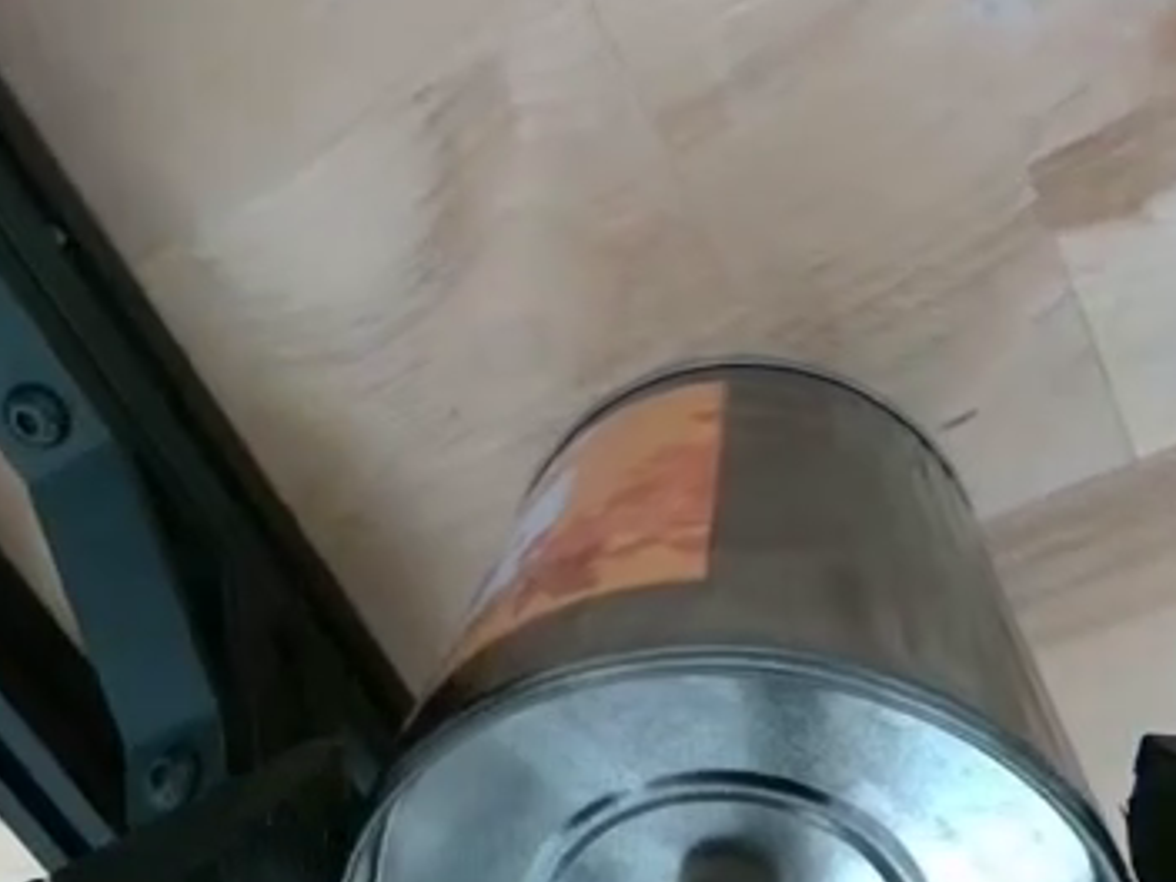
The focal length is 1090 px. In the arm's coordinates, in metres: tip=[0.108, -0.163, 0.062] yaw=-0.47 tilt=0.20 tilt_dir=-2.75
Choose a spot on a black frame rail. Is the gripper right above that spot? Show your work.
Black frame rail: pixel (51, 542)
Going straight down, the gripper lands at: (726, 772)
Gap right in the picture ~ -0.098 m
Gap up in the picture ~ 0.002 m
Picture right, in the arm's axes = (cos(yaw), sin(yaw)) = (cos(-0.47), sin(-0.47)) = (0.892, -0.453)
Picture up, in the arm's axes = (-sin(yaw), cos(yaw)) = (0.453, 0.892)
Move = gap right * picture right + gap up * picture up = -0.098 * (0.892, -0.453) + 0.002 * (0.453, 0.892) = (-0.087, 0.046) m
New position = tip + move = (0.108, -0.163) + (-0.087, 0.046) = (0.021, -0.117) m
Length of the move = sqrt((-0.087)**2 + 0.046**2) = 0.098 m
Lined up (within 0.02 m)? 0.098 >= 0.02, so no
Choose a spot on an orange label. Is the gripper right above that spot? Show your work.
Orange label: pixel (633, 499)
Going straight down, the gripper lands at: (726, 772)
Gap right in the picture ~ -0.013 m
Gap up in the picture ~ 0.019 m
Picture right, in the arm's axes = (cos(yaw), sin(yaw)) = (cos(-0.47), sin(-0.47)) = (0.892, -0.453)
Picture up, in the arm's axes = (-sin(yaw), cos(yaw)) = (0.453, 0.892)
Move = gap right * picture right + gap up * picture up = -0.013 * (0.892, -0.453) + 0.019 * (0.453, 0.892) = (-0.003, 0.023) m
New position = tip + move = (0.108, -0.163) + (-0.003, 0.023) = (0.105, -0.140) m
Length of the move = sqrt((-0.003)**2 + 0.023**2) = 0.023 m
Lined up (within 0.02 m)? 0.023 >= 0.02, so no
